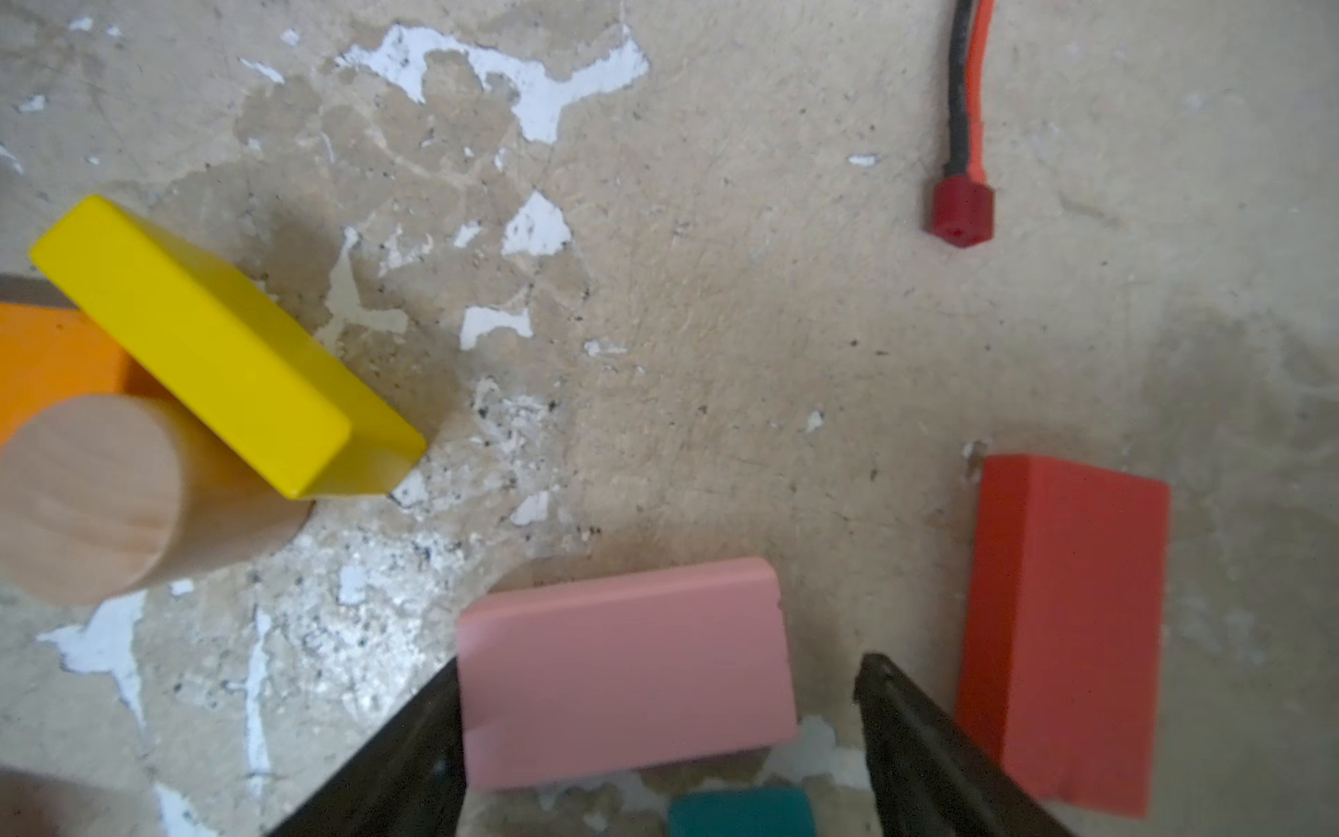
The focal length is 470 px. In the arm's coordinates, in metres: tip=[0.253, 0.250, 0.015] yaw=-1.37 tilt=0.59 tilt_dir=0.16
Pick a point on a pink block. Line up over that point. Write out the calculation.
Pink block: pixel (623, 674)
Going straight down, the gripper lands at: (662, 685)
Gap right in the picture: about -0.008 m
Gap up in the picture: about 0.007 m
Picture right, in the arm's axes = (cos(yaw), sin(yaw)) = (cos(-1.37), sin(-1.37)) = (0.199, -0.980)
Picture up, in the arm's axes = (-sin(yaw), cos(yaw)) = (0.980, 0.199)
Move = gap right * picture right + gap up * picture up = -0.008 * (0.199, -0.980) + 0.007 * (0.980, 0.199) = (0.005, 0.009) m
New position = tip + move = (0.253, 0.250) + (0.005, 0.009) = (0.258, 0.259) m
Length of the move = sqrt(0.005^2 + 0.009^2) = 0.010 m
Already lined up (within 0.02 m)? 0.010 < 0.02, so yes
